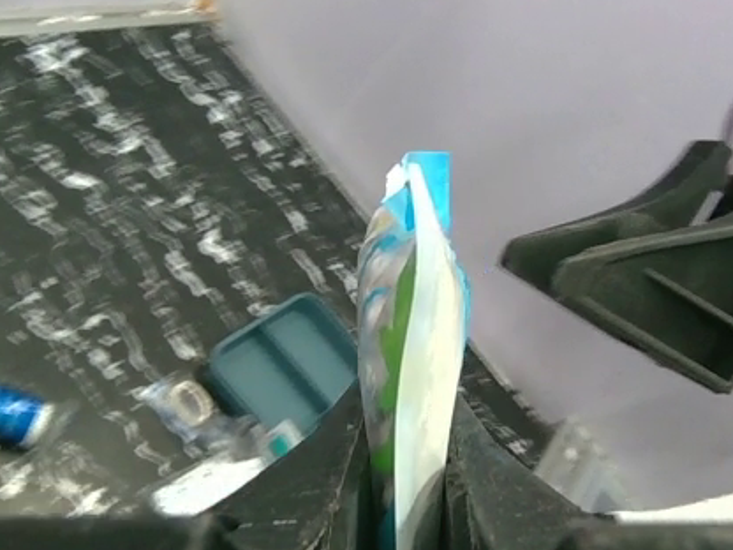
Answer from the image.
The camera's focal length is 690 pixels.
[INFO] pixel (175, 390) camera distance: 0.594 m
[INFO] pixel (286, 34) camera distance: 0.940 m
[INFO] d(pixel (286, 34), pixel (175, 390)): 0.545 m
[INFO] straight-line distance pixel (564, 471) to pixel (617, 332): 0.654 m
[INFO] pixel (617, 332) depth from viewpoint: 0.245 m
[INFO] lens-to-pixel (252, 464) distance: 0.585 m
[INFO] depth of pixel (631, 110): 0.734 m
